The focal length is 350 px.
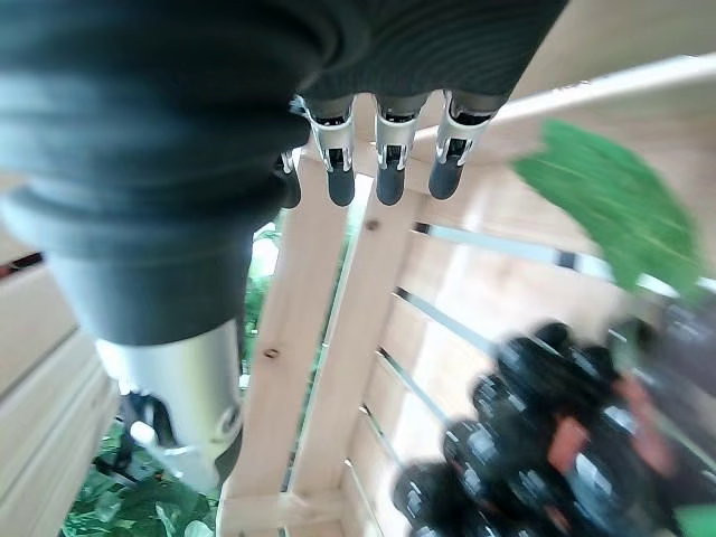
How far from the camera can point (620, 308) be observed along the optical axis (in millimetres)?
180

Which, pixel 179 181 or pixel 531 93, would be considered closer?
pixel 179 181

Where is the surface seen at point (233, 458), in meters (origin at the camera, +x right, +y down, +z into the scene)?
(-0.028, 0.044, 0.091)

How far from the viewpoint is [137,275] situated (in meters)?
0.057

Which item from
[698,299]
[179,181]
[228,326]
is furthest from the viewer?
[698,299]

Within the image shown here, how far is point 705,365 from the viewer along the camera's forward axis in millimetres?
120

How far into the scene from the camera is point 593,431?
121 millimetres

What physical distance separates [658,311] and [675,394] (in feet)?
0.110

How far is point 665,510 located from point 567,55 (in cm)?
15.9

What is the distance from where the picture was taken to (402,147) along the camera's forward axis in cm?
14.9

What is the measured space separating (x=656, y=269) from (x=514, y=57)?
0.399ft

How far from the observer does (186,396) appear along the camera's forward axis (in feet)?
0.241

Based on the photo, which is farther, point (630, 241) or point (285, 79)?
point (630, 241)

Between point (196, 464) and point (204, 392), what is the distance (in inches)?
0.82

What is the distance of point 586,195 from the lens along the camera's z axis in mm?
153

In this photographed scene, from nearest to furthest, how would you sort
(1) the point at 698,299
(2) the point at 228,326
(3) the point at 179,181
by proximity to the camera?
(3) the point at 179,181
(2) the point at 228,326
(1) the point at 698,299

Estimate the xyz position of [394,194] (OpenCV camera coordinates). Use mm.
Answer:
(26, -44, 170)

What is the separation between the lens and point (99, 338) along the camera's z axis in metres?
0.067

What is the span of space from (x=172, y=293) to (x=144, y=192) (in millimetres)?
18

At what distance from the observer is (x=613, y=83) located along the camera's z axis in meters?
0.136

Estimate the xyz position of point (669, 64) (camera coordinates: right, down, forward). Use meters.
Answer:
(0.113, -0.076, 0.119)

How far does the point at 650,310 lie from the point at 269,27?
0.562 ft

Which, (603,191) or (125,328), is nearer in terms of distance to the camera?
(125,328)
